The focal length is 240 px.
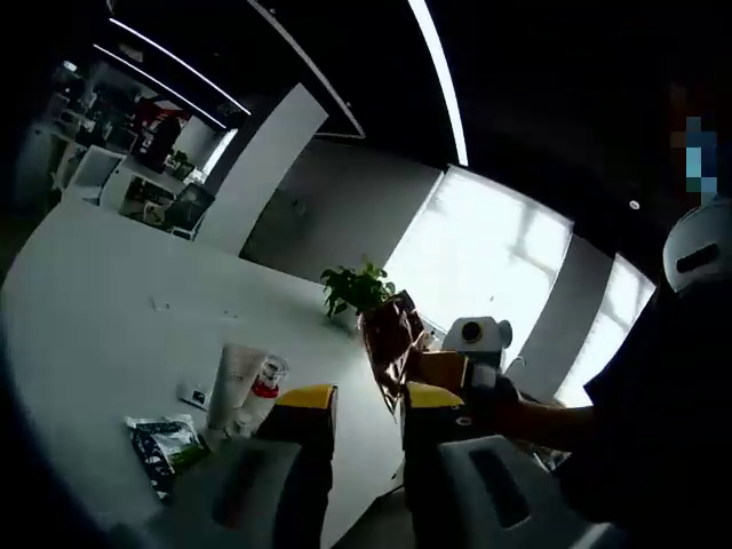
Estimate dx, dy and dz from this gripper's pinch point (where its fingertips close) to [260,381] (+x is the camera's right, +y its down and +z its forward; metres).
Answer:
(-0.141, 0.088, 0.145)

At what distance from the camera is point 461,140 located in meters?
1.951

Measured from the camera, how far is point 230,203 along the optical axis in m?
2.490

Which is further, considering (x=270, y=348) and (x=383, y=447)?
(x=270, y=348)

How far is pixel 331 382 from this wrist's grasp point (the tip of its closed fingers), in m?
0.568

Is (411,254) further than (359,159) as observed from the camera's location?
No

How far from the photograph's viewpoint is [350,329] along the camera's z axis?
3.799 feet

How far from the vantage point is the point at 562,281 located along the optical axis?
1938 mm

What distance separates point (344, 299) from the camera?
1.119 metres

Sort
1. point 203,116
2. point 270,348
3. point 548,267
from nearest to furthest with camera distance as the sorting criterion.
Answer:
point 270,348 → point 548,267 → point 203,116

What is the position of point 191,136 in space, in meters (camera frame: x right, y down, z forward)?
(-4.658, -3.602, 4.201)

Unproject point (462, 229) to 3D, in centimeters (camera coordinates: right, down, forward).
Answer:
(104.0, -51.6, 255.8)

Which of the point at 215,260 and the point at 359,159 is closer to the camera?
the point at 215,260

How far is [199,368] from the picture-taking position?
0.354 m

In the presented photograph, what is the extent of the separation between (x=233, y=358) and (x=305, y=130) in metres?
3.309

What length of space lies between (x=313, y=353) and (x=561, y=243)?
2690 mm

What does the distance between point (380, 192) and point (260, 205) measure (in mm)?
1587

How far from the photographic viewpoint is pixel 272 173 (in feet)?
8.994

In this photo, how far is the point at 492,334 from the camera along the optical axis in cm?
24.6

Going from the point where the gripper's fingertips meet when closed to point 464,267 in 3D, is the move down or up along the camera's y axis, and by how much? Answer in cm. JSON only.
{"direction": "up", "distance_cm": 13.6}

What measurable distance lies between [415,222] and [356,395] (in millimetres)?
2436

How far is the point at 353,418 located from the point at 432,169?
9.842 feet

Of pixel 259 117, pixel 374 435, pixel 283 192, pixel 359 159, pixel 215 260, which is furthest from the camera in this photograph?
pixel 283 192

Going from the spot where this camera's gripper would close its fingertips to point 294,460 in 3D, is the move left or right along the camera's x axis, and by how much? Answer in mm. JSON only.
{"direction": "left", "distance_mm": 19}

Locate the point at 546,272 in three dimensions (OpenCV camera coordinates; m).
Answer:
(1.857, -0.024, 2.064)

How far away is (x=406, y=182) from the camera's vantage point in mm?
2920

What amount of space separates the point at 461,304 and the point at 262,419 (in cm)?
242.2
